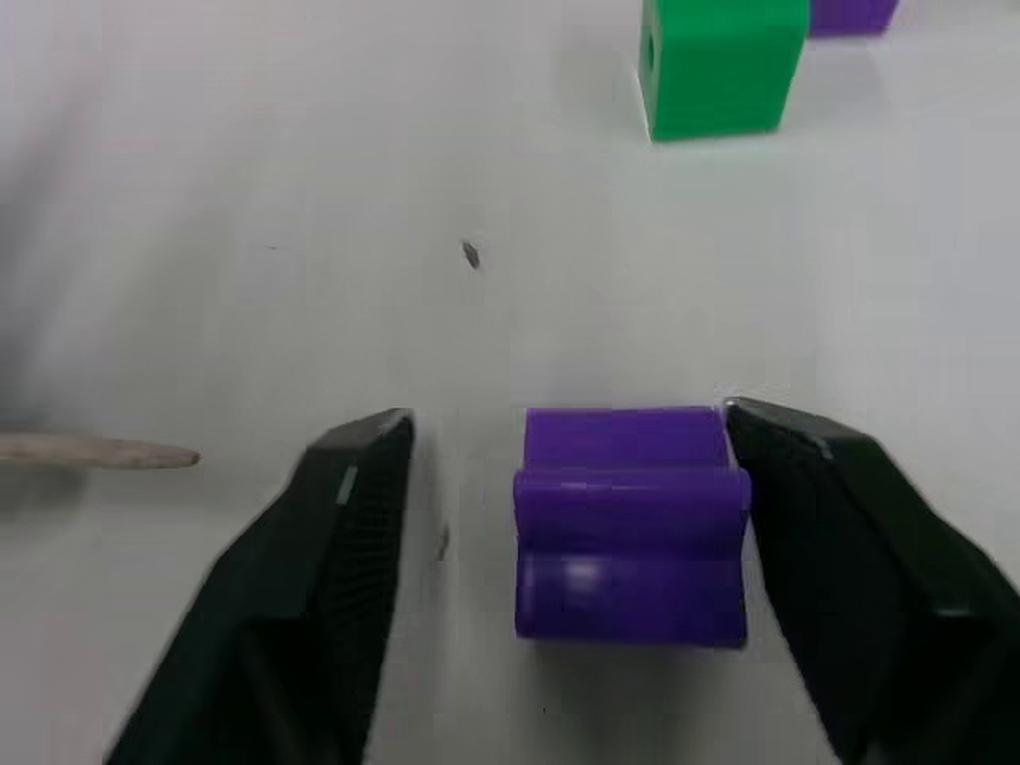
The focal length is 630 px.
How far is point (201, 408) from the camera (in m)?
0.128
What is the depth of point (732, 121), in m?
0.145
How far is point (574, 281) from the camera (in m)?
0.134
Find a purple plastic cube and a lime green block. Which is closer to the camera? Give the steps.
Purple plastic cube: at (631, 498), depth ≈ 7.9 cm
Lime green block: at (717, 56), depth ≈ 13.0 cm
Compare the depths: 7.9 < 13.0
Closer: purple plastic cube
